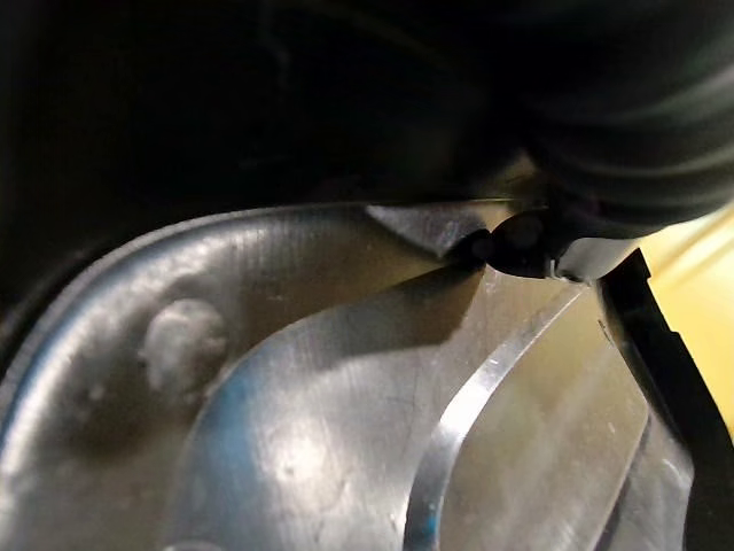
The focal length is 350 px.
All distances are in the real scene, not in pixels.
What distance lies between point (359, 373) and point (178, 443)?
0.143 ft

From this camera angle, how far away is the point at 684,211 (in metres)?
0.065

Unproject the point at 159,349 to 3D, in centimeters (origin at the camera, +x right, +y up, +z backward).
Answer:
(-4.4, -1.2, -7.0)

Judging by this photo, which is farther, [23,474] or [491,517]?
[491,517]

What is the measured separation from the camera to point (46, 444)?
59 millimetres

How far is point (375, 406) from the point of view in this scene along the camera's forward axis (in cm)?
9.5

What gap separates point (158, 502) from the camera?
0.228ft

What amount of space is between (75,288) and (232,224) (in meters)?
0.031

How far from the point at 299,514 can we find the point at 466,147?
0.095 m

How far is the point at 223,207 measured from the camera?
0.241ft

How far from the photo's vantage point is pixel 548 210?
92 millimetres

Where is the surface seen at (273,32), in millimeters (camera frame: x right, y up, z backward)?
(-15, 37, -50)

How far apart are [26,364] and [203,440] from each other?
34 millimetres

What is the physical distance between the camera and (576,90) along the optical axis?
55 millimetres

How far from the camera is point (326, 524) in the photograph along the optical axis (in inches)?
3.26

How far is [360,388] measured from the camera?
0.094 m

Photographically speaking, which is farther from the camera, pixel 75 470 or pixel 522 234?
pixel 522 234

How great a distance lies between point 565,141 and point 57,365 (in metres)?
0.101

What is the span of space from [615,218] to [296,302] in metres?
0.075

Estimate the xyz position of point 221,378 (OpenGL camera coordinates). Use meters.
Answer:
(-0.035, -0.020, -0.078)

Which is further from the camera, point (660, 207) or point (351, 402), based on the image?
point (351, 402)
